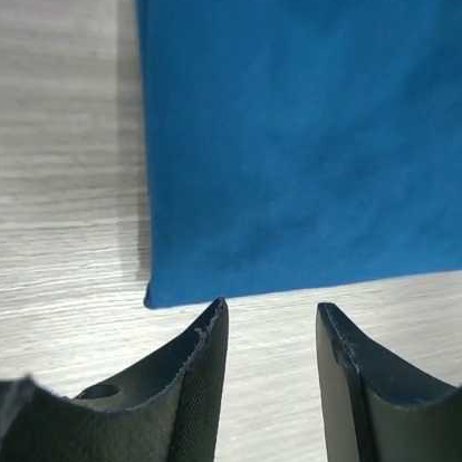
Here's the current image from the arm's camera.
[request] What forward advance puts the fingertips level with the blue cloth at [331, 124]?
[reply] Around 82 mm to go.
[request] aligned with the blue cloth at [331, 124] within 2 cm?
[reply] Nope.
